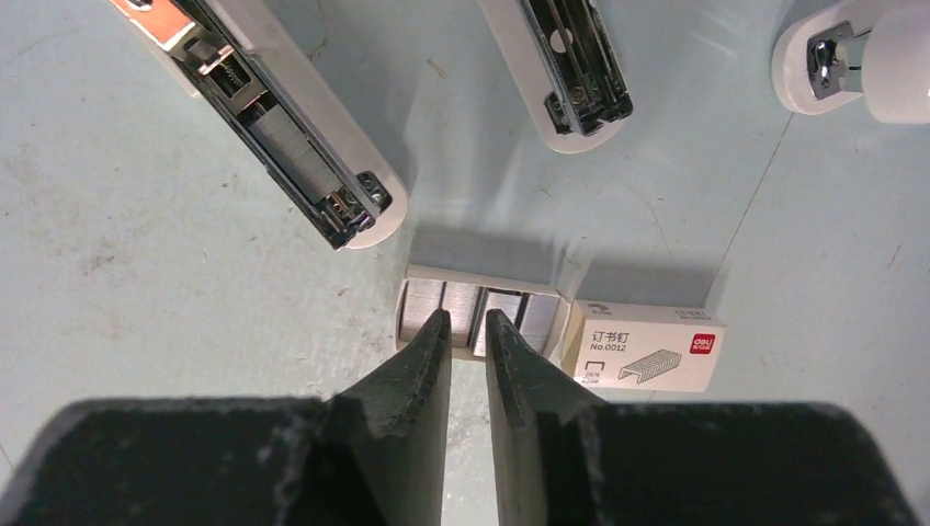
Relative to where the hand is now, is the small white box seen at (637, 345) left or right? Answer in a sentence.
From the hand's current position, the small white box seen at (637, 345) is to the right.

